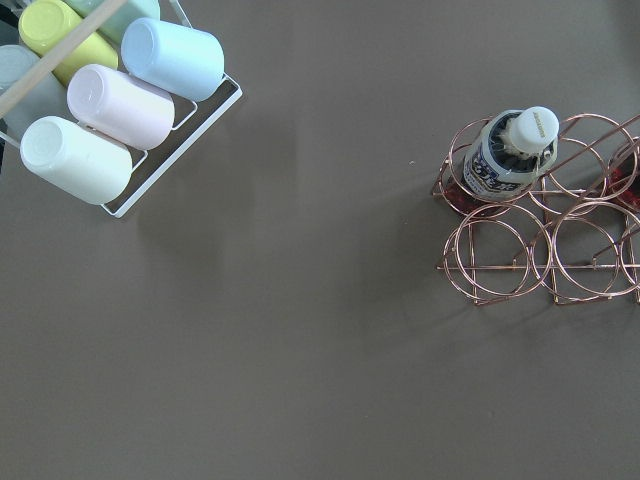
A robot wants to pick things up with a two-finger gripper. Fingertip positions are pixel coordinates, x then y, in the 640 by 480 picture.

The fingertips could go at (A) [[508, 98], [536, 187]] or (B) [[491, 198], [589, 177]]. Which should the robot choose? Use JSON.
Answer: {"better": "A", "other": "misses"}

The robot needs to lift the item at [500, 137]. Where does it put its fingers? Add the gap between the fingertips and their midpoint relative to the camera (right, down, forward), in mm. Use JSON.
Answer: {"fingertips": [[504, 100], [540, 185]], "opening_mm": 75, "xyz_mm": [159, -80, 366]}

